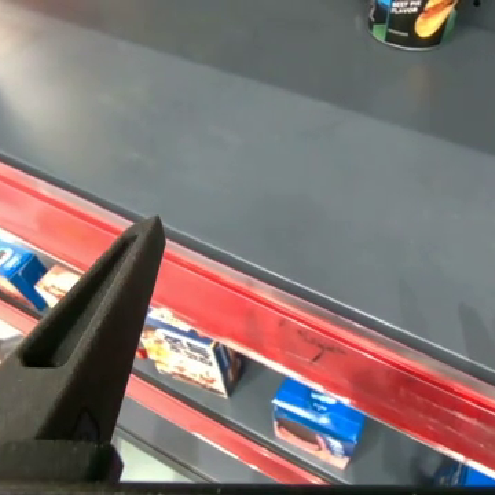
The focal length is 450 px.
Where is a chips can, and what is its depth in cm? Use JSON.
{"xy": [411, 21], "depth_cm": 35.8}
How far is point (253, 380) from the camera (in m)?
0.62
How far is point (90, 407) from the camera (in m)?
0.08
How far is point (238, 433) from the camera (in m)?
0.59
